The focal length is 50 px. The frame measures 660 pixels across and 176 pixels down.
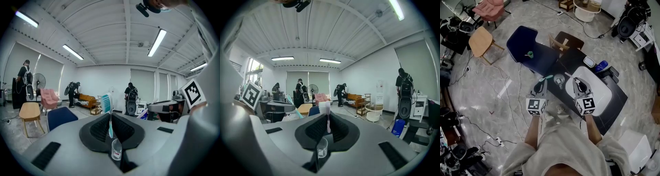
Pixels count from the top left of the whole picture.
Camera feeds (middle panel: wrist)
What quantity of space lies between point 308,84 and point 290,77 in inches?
59.56

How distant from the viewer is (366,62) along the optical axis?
2.241 meters

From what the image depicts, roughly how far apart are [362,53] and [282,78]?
17.865 feet

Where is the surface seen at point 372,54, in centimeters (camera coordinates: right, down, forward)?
(212.8, -155.7, 184.1)

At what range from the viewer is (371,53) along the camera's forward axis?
1.890 m

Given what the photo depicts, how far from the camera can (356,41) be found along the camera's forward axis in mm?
1553

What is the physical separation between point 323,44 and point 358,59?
6.800ft

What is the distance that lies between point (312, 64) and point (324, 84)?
1.827 meters

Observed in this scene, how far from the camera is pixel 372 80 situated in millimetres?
2043

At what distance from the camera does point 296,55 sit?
2.286m

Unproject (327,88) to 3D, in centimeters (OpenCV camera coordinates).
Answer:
(-10.1, 11.0, 430.3)

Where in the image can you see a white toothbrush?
(328,121)

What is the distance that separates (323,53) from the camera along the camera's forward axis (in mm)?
2138

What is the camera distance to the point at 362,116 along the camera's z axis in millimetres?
1566

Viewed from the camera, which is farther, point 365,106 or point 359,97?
point 359,97

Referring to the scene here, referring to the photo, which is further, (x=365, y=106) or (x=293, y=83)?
(x=293, y=83)

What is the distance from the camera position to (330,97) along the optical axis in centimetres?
429.1

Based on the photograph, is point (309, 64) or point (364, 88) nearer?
point (364, 88)
